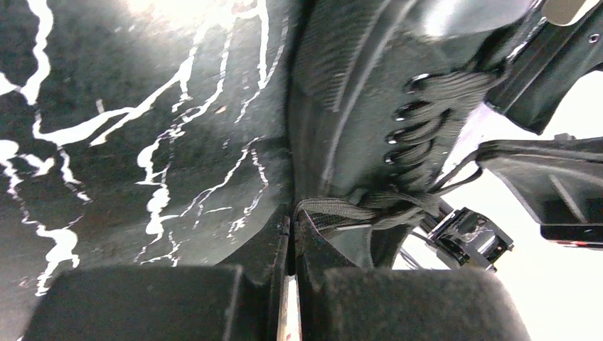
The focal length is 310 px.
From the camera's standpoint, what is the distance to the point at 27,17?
60mm

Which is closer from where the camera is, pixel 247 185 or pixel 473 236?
pixel 247 185

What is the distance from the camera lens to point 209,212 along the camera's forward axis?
0.152 m

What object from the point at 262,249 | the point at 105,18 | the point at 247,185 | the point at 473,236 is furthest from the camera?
the point at 473,236

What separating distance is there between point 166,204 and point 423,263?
0.808m

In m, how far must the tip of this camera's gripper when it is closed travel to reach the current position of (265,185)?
0.027

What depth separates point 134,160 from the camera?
0.100 m

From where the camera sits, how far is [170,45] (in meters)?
0.081

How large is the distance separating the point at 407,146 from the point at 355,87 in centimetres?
5.3

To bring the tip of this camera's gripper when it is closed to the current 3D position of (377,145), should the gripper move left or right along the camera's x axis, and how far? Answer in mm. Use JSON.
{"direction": "right", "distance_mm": 39}

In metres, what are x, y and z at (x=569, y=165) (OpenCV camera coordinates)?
(0.146, -0.004, 0.161)

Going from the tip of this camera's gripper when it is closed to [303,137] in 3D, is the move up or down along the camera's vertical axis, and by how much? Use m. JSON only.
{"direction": "up", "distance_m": 0.034}

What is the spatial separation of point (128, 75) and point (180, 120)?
2.3 cm

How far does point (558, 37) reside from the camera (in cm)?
30.8

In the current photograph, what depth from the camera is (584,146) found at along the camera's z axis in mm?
165

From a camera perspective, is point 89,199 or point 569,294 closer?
point 89,199

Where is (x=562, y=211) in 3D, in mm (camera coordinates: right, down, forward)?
(170, 24, 194)

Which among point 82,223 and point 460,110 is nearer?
point 82,223

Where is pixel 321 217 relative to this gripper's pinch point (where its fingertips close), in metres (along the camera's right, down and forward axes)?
(0.015, 0.004, 0.001)

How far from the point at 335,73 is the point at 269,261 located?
0.063m

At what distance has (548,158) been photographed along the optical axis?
16.4cm

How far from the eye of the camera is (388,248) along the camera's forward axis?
0.707 ft

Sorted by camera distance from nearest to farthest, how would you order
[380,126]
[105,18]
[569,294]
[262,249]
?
[105,18] < [262,249] < [380,126] < [569,294]

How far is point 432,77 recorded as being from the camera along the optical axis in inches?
4.10

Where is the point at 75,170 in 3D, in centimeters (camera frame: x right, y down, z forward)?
(-6.4, -0.1, 8.9)

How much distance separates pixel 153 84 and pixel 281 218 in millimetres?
65

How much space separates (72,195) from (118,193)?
0.014 metres
